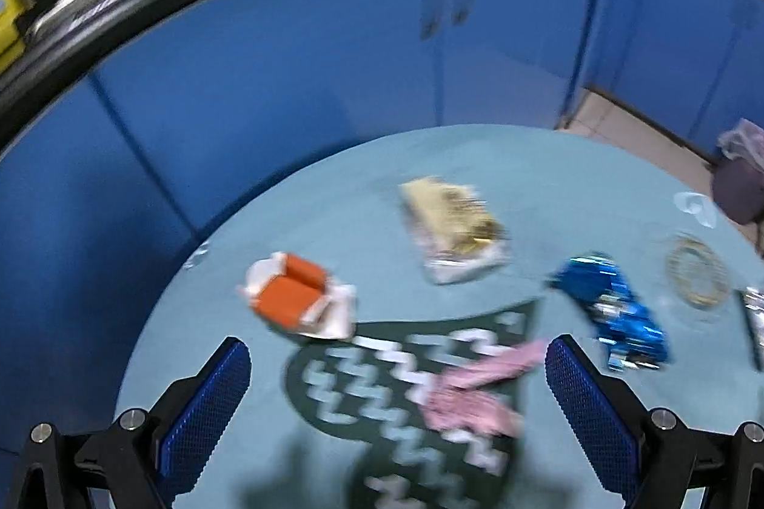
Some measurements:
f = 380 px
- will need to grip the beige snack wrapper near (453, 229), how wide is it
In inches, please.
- 2.1 in.
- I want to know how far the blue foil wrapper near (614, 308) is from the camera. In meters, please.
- 0.192 m.
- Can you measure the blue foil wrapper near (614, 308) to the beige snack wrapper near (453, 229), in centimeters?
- 11.1 cm.
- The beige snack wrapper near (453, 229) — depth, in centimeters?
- 23.1 cm.
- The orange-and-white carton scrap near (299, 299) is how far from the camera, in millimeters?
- 203 mm.
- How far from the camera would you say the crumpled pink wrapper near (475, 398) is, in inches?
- 7.2 in.
